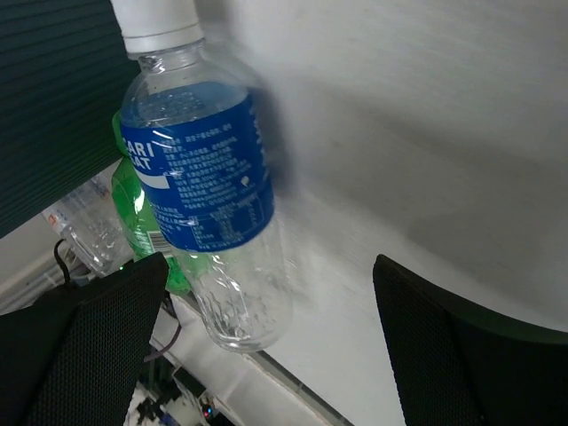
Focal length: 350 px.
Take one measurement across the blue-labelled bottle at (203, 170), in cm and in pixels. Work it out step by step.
Real size ~ 6.0 cm
Opposite edges: (142, 185), (263, 157)
Size in pixels = sqrt((263 - 142)**2 + (185 - 157)**2) = 124 px
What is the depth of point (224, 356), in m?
0.513
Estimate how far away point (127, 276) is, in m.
0.114
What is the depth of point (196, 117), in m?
0.143
